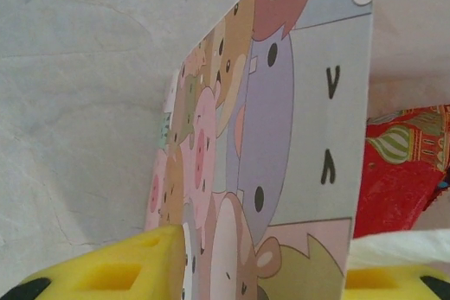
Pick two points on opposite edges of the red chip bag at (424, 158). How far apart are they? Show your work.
Actual size ~ 4.6 cm
Endpoints: (418, 108), (431, 203)
Apparent size = sqrt((431 - 418)**2 + (203 - 108)**2) = 96 px
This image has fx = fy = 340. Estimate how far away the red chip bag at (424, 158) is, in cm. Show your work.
Depth = focal length * actual size / apparent size = 340 * 4.6 / 96 = 16.3 cm
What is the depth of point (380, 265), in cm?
6.7
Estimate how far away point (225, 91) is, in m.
0.111
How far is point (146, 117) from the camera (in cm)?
30.2
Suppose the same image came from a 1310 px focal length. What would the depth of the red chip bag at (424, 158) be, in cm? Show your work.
Depth = focal length * actual size / apparent size = 1310 * 4.6 / 96 = 62.8 cm
